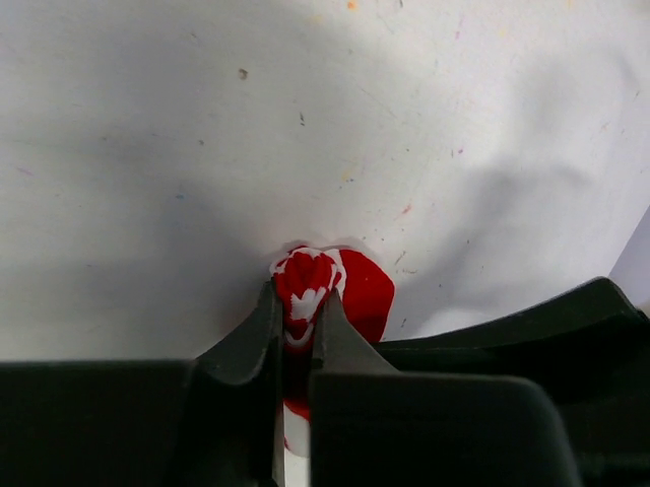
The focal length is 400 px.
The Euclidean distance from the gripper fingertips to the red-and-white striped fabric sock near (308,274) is 1.6 cm.
